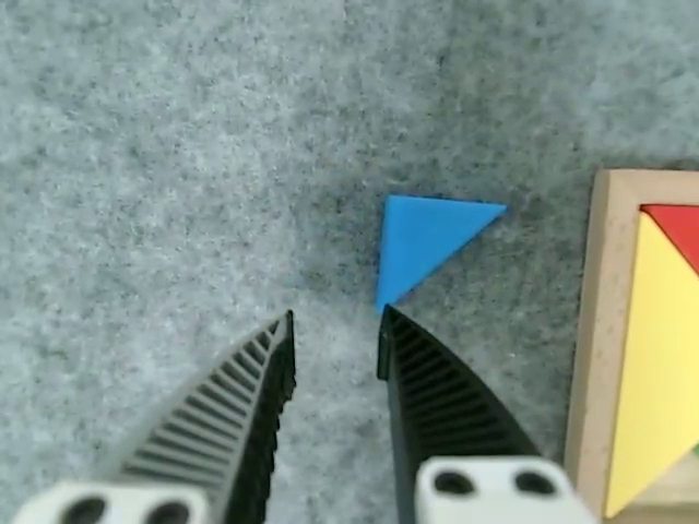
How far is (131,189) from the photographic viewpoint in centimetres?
13.0

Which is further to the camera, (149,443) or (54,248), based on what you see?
(54,248)

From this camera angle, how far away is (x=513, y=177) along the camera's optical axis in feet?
0.449

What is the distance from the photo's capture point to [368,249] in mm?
136

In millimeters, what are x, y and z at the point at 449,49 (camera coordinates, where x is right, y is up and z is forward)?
(29, 54, 131)

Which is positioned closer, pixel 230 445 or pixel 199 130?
pixel 230 445

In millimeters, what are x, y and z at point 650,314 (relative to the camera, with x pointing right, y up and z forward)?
(85, -16, 136)

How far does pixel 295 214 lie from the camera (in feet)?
0.438

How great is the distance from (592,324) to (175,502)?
117 mm

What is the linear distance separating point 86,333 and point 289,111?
81 millimetres

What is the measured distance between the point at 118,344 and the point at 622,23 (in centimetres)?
16.1

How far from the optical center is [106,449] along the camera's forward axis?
0.142 metres

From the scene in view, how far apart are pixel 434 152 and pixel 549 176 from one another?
0.033 meters

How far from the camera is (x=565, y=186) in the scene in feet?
0.454

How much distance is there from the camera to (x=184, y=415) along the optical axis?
91 mm

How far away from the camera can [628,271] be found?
0.441 feet

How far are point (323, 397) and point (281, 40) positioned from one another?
0.097 metres

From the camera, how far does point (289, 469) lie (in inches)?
5.76

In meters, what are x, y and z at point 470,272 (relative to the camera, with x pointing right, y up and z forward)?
(0.037, -0.005, 0.140)

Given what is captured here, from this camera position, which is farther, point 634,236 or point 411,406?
point 634,236

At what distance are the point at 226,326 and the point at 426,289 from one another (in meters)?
0.057
